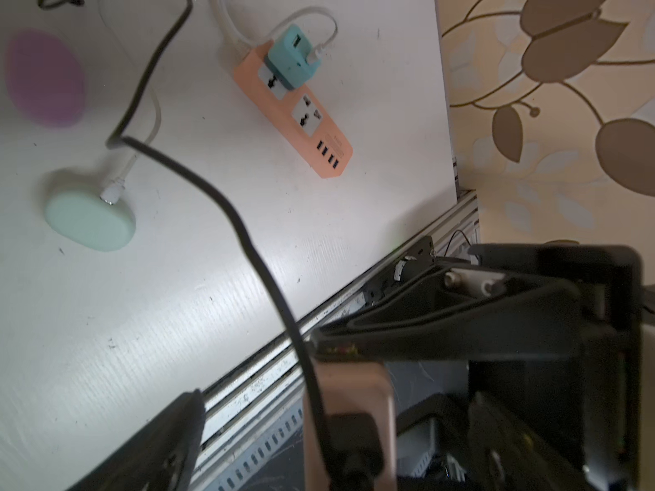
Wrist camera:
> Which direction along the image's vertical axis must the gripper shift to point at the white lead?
Go up.
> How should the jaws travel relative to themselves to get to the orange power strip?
3.6 cm left, 5.7 cm up and 29.1 cm forward, gripper frame.
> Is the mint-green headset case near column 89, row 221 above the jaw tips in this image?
Yes.
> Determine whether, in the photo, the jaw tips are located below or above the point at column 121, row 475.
In the photo, the jaw tips are above the point at column 121, row 475.
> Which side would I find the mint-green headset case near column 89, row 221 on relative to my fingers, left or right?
Left.
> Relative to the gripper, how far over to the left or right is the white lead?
About 18.8 cm left.
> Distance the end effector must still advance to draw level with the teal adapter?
I'd say 25.4 cm.
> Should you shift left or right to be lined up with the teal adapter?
Hmm, left.
